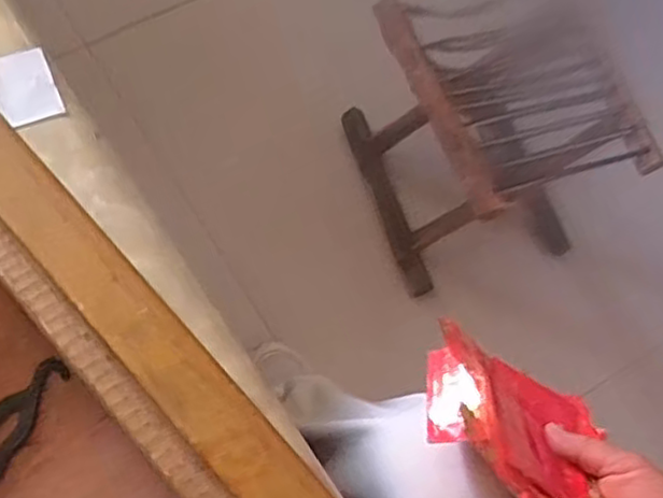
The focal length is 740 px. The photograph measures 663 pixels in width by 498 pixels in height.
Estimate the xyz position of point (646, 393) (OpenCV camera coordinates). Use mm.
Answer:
(531, 249, 1285)

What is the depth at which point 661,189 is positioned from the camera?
0.96m

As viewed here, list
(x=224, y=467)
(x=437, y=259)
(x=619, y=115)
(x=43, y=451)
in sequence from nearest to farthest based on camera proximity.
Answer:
(x=224, y=467) < (x=43, y=451) < (x=619, y=115) < (x=437, y=259)

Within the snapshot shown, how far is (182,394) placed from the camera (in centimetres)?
29.9

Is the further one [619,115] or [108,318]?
[619,115]

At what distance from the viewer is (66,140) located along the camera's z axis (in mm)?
474

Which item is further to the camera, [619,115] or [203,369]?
[619,115]

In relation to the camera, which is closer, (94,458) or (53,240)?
(53,240)

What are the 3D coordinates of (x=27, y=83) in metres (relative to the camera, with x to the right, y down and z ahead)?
(-0.199, -0.107, 0.487)

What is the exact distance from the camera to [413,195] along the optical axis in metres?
1.09

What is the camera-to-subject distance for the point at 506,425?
1.485 feet

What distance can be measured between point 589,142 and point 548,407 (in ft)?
1.94

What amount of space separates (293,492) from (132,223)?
0.23 m

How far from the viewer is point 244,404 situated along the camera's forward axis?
301 mm

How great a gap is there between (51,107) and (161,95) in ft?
2.71

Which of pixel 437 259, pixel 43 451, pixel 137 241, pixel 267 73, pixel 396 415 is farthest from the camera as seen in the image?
pixel 267 73

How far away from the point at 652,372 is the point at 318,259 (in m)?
0.59

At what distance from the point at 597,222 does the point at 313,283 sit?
1.388 feet

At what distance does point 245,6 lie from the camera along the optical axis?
4.138ft

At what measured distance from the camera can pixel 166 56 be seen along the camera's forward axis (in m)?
1.28

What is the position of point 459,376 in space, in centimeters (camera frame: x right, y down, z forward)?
(7.9, 8.1, 46.7)

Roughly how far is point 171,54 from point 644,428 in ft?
3.40

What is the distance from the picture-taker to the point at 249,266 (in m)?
1.22
